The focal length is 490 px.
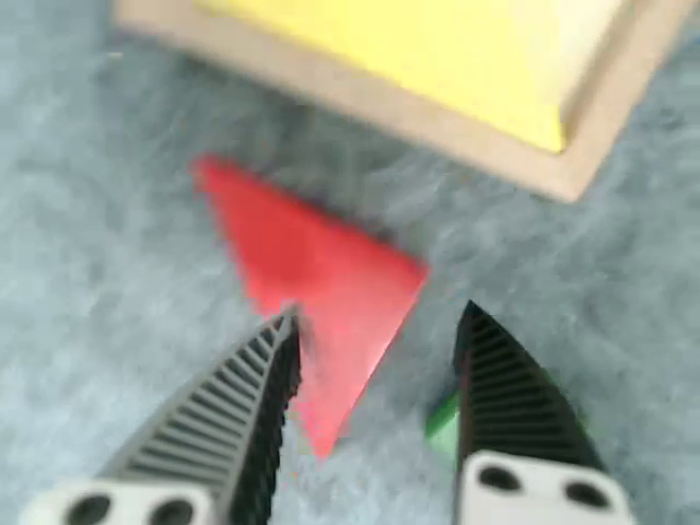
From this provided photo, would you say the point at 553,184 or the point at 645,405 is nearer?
the point at 553,184

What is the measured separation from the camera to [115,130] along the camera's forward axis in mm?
132

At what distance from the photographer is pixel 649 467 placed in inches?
6.13

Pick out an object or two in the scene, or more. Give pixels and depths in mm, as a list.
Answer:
- red triangle (316, 275): 137 mm

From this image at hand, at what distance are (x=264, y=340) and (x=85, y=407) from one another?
0.287ft

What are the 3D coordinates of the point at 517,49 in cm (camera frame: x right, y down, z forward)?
(4.0, -5.1, 11.7)

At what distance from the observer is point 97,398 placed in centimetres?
16.2

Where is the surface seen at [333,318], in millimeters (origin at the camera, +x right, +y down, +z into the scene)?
(-4, 16, 141)

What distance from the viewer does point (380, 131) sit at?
12.8cm

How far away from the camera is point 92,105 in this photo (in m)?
0.131

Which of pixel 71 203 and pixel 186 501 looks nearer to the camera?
pixel 186 501

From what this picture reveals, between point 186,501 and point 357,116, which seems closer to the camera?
point 186,501

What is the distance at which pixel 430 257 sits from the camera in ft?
0.456

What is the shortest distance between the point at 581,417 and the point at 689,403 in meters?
0.031

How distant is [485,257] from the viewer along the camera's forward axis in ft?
0.450

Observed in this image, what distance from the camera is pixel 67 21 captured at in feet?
0.407

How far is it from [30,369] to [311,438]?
3.67 inches

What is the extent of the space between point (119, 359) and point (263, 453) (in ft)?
0.277
